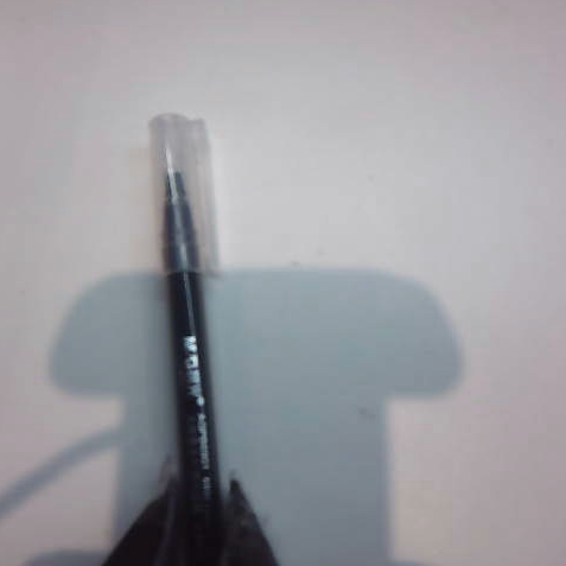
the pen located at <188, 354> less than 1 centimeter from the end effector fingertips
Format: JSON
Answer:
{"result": false}
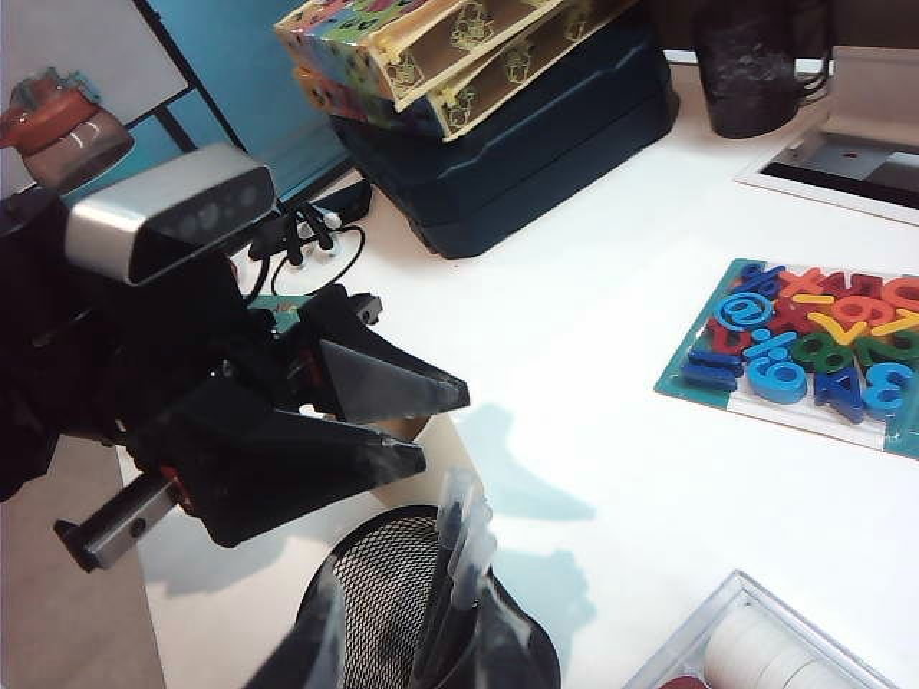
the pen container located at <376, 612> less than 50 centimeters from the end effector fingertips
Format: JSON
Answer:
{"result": true}
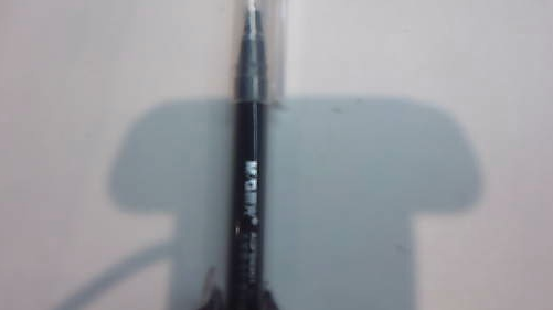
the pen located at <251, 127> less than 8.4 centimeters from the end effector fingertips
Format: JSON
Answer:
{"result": true}
